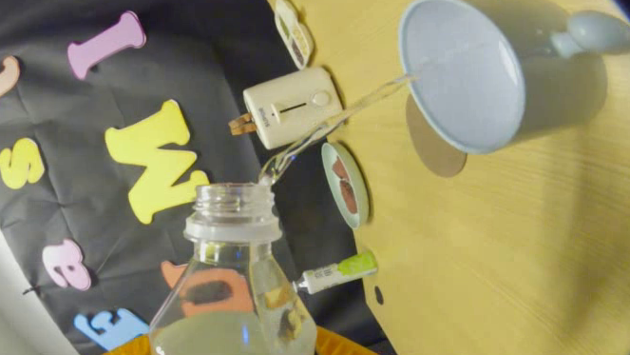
[INFO] the spot at pixel column 257, row 227 vs the spot at pixel column 339, row 113 closest: the spot at pixel column 257, row 227
[INFO] extra camera distance the spot at pixel column 22, row 329 compared to the spot at pixel column 72, row 99: 17.0cm
[INFO] camera-to-spot at pixel column 354, row 273 distance: 66.2cm
[INFO] farther of the spot at pixel column 59, row 54 and the spot at pixel column 438, row 182: the spot at pixel column 59, row 54
[INFO] spatial distance the spot at pixel column 339, row 113 to the spot at pixel column 22, row 329: 198.1cm
